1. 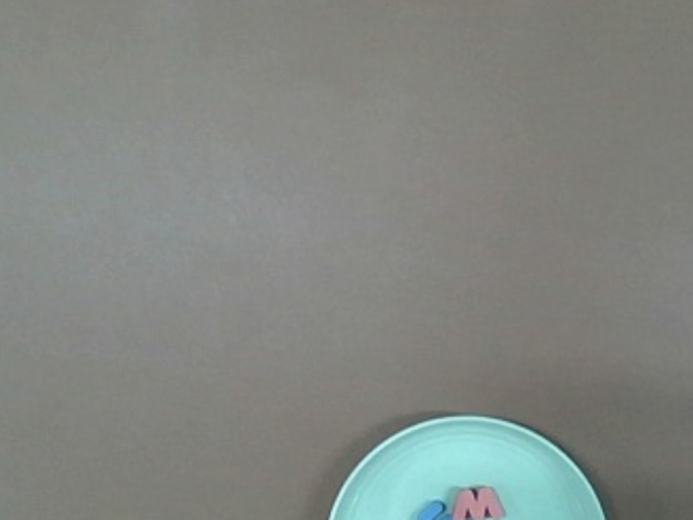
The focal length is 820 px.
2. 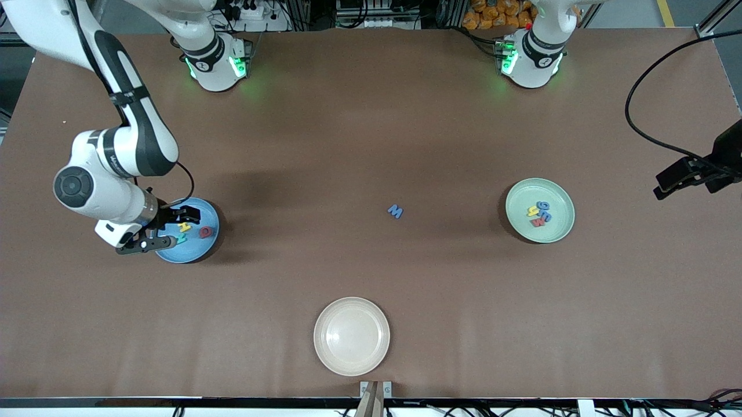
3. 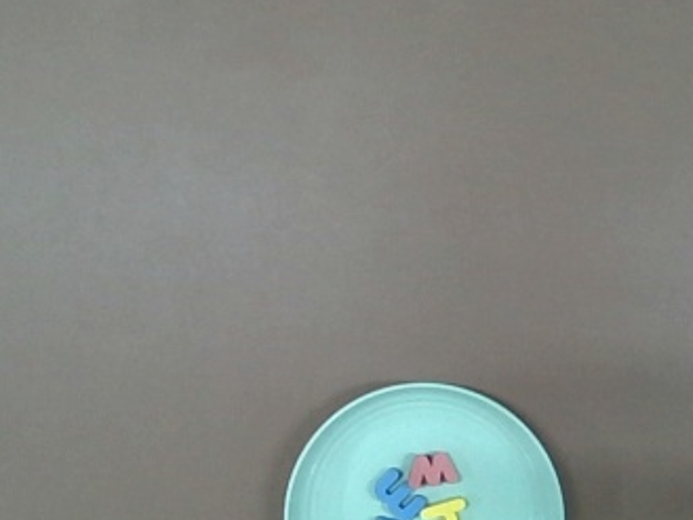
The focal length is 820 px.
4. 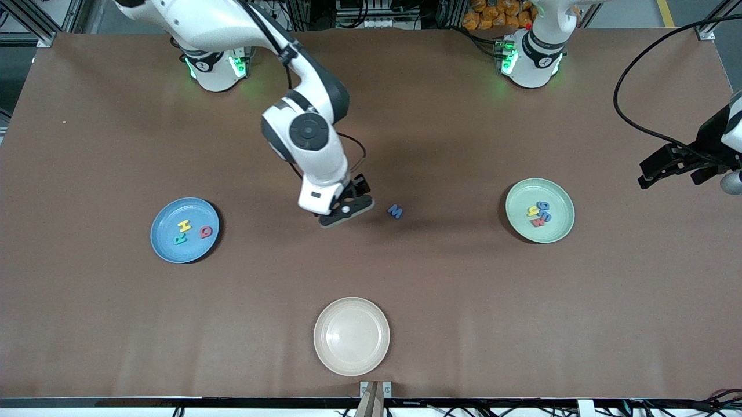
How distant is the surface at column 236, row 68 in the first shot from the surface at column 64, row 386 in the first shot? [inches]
10.4 inches
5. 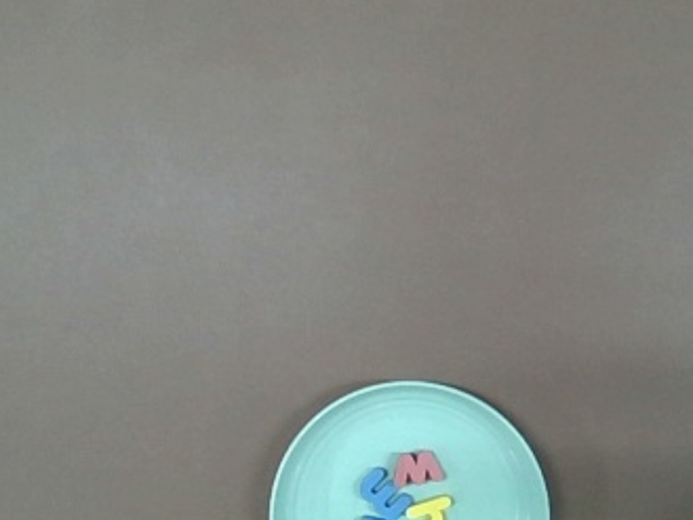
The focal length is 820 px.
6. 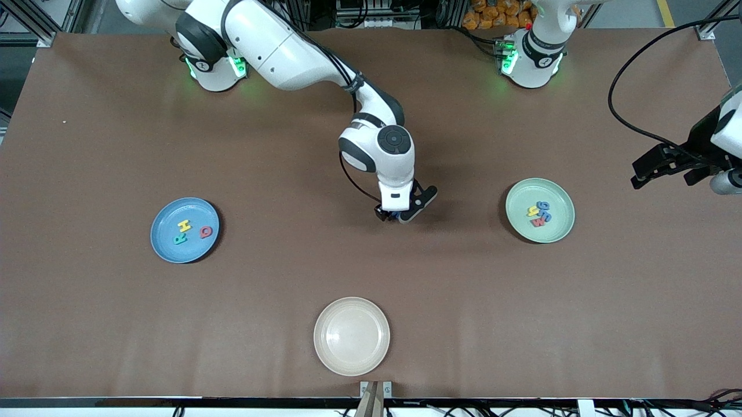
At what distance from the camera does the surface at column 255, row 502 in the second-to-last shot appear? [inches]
23.7 inches
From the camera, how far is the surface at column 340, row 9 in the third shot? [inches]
24.0 inches
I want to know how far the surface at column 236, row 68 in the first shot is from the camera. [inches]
24.0 inches
